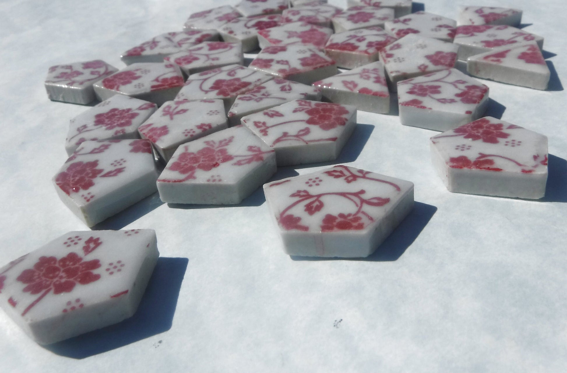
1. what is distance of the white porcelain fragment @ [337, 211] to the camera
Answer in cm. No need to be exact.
~12 cm
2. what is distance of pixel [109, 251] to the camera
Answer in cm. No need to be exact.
~12 cm
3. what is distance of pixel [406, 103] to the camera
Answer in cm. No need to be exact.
~15 cm
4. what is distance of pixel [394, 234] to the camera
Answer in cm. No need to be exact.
~12 cm
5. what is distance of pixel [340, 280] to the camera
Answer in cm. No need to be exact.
~11 cm
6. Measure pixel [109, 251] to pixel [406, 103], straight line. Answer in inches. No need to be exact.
~3 in
